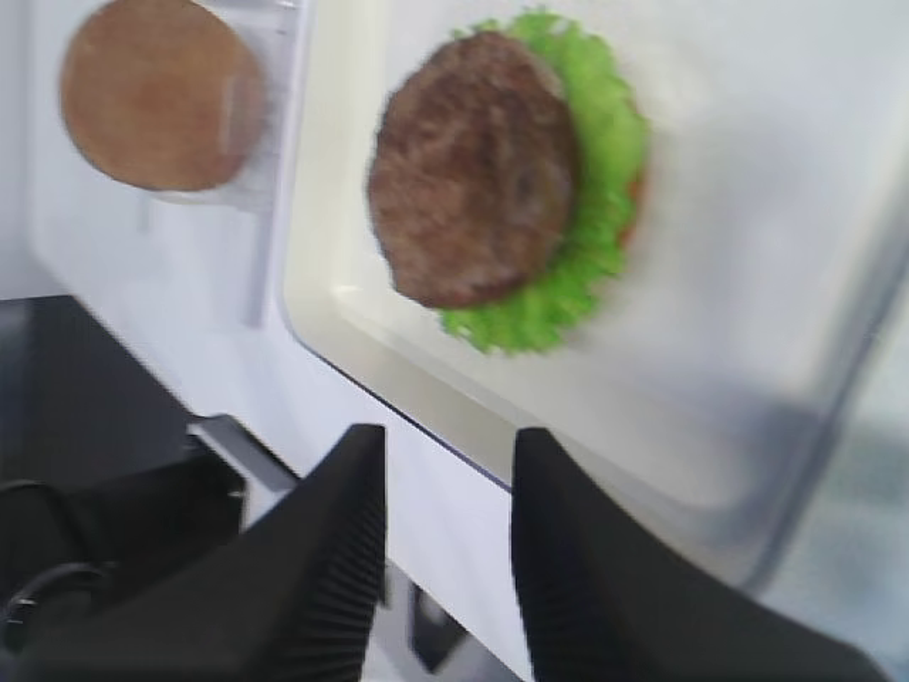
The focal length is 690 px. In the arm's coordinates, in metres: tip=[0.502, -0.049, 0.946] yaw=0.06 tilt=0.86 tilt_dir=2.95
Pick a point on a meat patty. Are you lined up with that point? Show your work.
Meat patty: pixel (475, 164)
Where the gripper would land if it went straight down: (763, 357)
Error right in the image ≈ -0.074 m
Error up in the image ≈ 0.055 m
Image right, in the arm's axes = (cos(yaw), sin(yaw)) = (cos(0.06), sin(0.06)) = (0.998, 0.060)
Image up, in the arm's axes = (-sin(yaw), cos(yaw)) = (-0.060, 0.998)
Move = error right × image right + error up × image up = -0.074 × (0.998, 0.060) + 0.055 × (-0.060, 0.998) = (-0.077, 0.050) m
Goal = tip + move = (0.502, -0.049) + (-0.077, 0.050) = (0.425, 0.001) m
Distance to move = √((-0.077)² + 0.050²) = 0.092 m
Lined up (within 0.02 m)? 0.092 ≥ 0.02, so no
